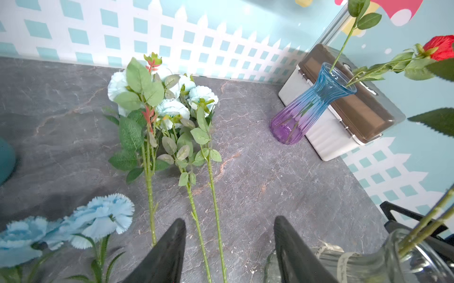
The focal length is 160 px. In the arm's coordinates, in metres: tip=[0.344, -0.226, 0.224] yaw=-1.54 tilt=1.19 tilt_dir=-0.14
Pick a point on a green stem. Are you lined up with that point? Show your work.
Green stem: pixel (208, 159)
Spot straight below the gripper: (175, 255)
Offset right in the image ~ 0.030 m
Offset up in the image ~ 0.149 m
Image right, in the arm's axes = (cos(yaw), sin(yaw)) = (cos(-1.54), sin(-1.54)) = (0.031, -1.000)
Image up, in the arm's axes = (-sin(yaw), cos(yaw)) = (1.000, 0.031)
Move = offset right * image right + offset up * image up = 0.030 * (0.031, -1.000) + 0.149 * (1.000, 0.031) = (0.150, -0.025) m
Goal = tip + move = (0.344, -0.226) + (0.150, -0.025) = (0.494, -0.251) m
Distance to move = sqrt(0.150**2 + (-0.025)**2) = 0.152 m
Lined up (within 0.02 m)? 0.152 >= 0.02, so no
